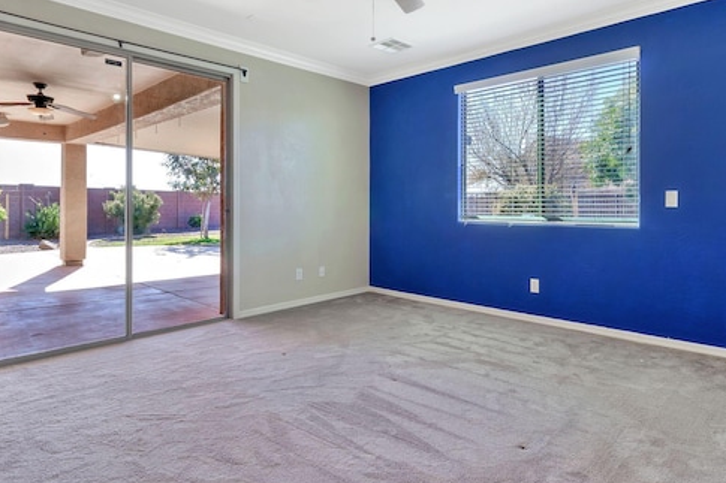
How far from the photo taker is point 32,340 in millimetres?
3869

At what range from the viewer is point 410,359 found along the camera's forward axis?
329cm

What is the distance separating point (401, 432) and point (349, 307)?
2.69 meters

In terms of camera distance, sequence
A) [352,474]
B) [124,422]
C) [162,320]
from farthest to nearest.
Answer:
[162,320]
[124,422]
[352,474]

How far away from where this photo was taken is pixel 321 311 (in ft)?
15.6

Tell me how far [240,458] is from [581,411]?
1.77m

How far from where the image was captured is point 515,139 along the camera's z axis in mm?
4239

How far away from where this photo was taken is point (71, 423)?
2.49 m

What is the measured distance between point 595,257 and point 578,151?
963 millimetres

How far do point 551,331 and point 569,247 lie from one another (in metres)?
0.78

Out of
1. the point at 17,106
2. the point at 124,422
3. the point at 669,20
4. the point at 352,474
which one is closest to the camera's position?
the point at 352,474

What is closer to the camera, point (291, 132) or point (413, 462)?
point (413, 462)

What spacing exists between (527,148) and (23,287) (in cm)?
588

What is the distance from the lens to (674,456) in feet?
6.35

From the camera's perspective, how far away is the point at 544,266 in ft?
13.4

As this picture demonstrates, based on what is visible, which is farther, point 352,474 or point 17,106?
point 17,106

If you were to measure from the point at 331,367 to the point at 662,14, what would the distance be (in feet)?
12.3

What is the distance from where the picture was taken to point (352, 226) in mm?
5603

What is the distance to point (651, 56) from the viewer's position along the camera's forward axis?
3.29 meters

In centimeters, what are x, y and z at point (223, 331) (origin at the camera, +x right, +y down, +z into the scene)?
(-123, 79, 415)

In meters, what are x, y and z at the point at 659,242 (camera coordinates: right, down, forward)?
(2.40, 0.01, 3.36)

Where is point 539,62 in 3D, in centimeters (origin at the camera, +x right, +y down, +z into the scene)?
(170, -172, 396)

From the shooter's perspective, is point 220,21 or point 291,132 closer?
point 220,21
